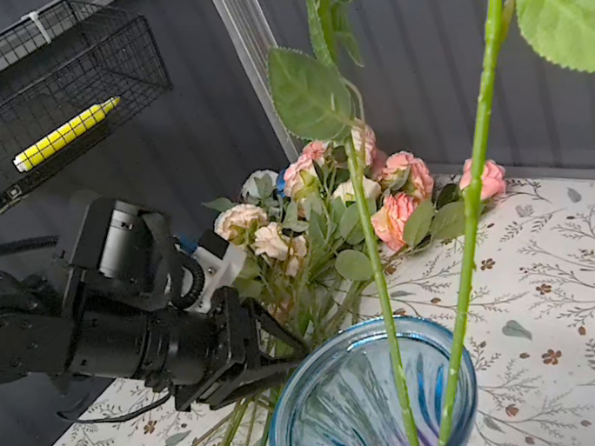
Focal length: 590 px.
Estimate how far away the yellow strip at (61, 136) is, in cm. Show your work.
Real size ≈ 12.3 cm
Edges: (16, 167), (120, 98)
Apparent size = √((120 − 16)² + (167 − 98)²) = 125 px
Depth = focal length × real size ÷ apparent size = 590 × 12.3 ÷ 125 = 58.1 cm
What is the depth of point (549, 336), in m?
0.53
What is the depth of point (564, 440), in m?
0.45
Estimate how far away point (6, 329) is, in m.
0.37
